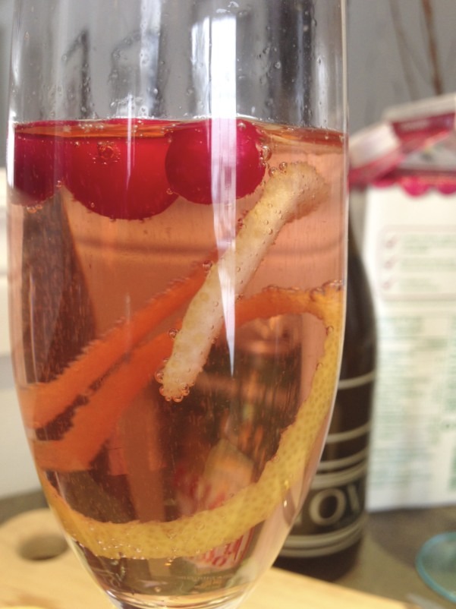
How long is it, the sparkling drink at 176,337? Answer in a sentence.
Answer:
It's 8.5 cm long.
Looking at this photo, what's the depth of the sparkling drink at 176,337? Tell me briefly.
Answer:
17.5 cm from the camera.
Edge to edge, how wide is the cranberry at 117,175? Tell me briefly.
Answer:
Maybe 1.4 cm.
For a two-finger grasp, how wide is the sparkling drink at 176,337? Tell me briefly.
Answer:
Roughly 5.8 cm.
